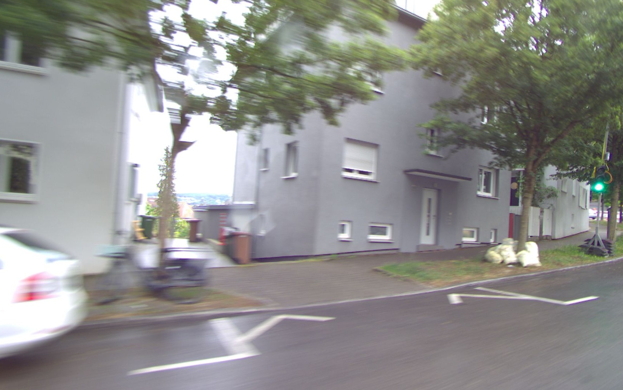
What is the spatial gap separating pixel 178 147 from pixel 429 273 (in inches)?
241

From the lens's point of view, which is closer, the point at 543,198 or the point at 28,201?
the point at 28,201

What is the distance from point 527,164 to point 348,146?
5.40 meters

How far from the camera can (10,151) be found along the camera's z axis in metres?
10.6

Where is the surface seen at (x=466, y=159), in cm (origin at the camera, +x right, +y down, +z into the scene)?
(631, -140, 1512)

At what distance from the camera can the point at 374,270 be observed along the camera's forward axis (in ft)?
30.9

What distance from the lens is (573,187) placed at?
23.2 metres

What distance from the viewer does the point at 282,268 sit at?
9569mm

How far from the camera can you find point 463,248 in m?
13.5

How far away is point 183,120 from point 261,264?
460cm

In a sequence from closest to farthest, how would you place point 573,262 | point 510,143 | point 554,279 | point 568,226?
1. point 554,279
2. point 510,143
3. point 573,262
4. point 568,226

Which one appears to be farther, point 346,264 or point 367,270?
point 346,264

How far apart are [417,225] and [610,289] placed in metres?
6.57

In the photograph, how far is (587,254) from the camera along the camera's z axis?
40.4 feet

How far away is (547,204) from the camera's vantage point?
65.5 feet

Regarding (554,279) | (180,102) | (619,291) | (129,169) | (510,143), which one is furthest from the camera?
(129,169)

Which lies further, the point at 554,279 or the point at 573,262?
the point at 573,262

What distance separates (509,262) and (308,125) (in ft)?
23.6

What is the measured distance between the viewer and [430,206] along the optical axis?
46.9ft

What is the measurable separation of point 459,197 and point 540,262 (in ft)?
15.1

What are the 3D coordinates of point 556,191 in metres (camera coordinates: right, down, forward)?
(13.41, -0.20, 20.30)

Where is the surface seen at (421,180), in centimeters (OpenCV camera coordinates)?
(407, -50, 1372)

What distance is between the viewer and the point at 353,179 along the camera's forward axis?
479 inches
